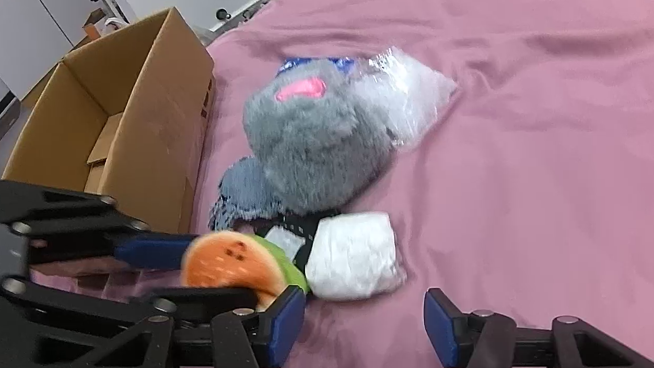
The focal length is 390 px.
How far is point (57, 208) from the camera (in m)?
0.147
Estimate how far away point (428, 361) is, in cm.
17.5
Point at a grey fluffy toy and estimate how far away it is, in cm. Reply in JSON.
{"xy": [318, 143], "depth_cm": 19.1}
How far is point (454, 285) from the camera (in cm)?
19.3
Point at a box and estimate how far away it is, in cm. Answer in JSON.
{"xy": [101, 122], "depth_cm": 35.6}
